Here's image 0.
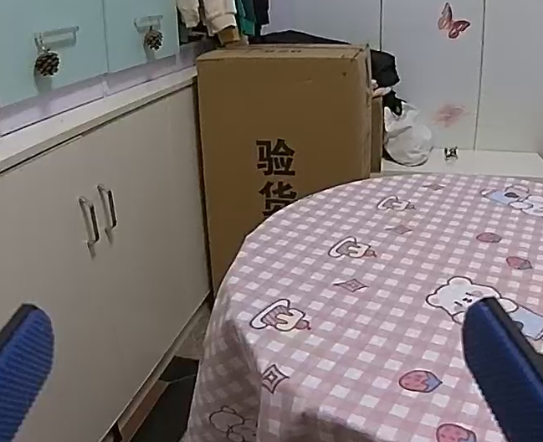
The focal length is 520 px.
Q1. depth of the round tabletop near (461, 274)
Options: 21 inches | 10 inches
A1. 21 inches

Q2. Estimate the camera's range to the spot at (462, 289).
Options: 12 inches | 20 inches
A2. 20 inches

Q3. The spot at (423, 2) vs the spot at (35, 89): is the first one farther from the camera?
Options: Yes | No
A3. Yes

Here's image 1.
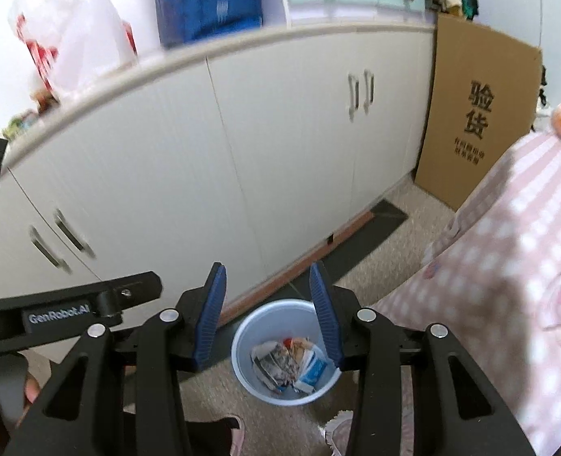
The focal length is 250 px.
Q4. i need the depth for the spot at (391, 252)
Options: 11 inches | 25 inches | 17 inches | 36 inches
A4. 36 inches

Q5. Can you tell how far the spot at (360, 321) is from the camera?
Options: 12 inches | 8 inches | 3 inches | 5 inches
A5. 3 inches

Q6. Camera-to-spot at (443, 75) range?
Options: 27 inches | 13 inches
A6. 27 inches

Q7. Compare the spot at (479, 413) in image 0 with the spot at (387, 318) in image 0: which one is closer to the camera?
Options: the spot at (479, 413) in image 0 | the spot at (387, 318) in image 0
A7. the spot at (479, 413) in image 0

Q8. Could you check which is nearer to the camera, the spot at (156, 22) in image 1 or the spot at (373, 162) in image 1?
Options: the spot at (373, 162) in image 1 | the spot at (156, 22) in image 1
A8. the spot at (156, 22) in image 1

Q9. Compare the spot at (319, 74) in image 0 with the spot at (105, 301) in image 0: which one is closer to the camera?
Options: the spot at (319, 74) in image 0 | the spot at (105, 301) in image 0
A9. the spot at (105, 301) in image 0

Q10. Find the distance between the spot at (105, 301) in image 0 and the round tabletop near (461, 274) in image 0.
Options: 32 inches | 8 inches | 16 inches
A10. 32 inches

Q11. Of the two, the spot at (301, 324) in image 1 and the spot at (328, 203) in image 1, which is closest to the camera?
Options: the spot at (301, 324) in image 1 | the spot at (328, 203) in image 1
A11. the spot at (301, 324) in image 1

